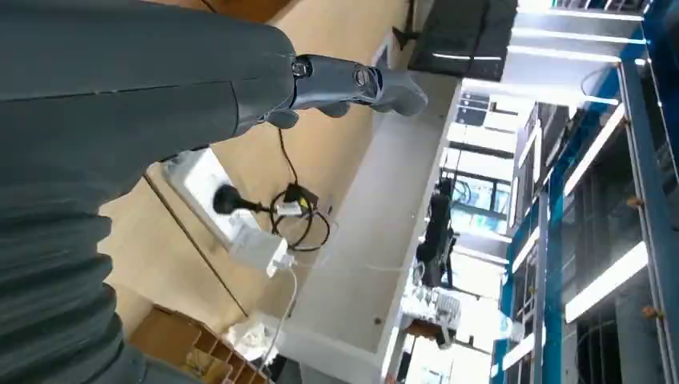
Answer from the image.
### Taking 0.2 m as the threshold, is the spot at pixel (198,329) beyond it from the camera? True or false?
true

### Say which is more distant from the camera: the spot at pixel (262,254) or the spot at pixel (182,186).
the spot at pixel (262,254)

